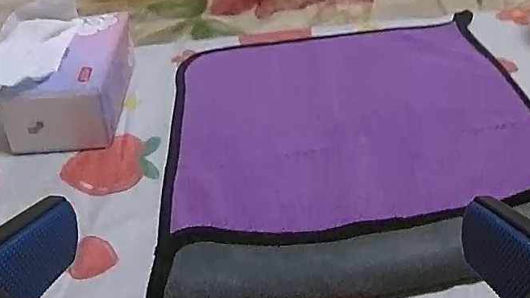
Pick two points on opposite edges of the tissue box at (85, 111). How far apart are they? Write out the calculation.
Real size ~ 7.3 cm
Endpoints: (59, 65), (105, 146)
Size in the image = sqrt((105 - 59)**2 + (146 - 65)**2) = 93 px
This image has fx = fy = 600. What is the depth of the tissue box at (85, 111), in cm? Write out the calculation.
Distance = focal length * real size / size in the image = 600 * 7.3 / 93 = 47.1 cm
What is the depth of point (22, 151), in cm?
45.4
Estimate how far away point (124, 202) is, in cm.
39.7
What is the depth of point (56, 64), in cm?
45.9
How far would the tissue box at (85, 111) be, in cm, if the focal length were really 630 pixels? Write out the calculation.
Distance = focal length * real size / size in the image = 630 * 7.3 / 93 = 49.5 cm
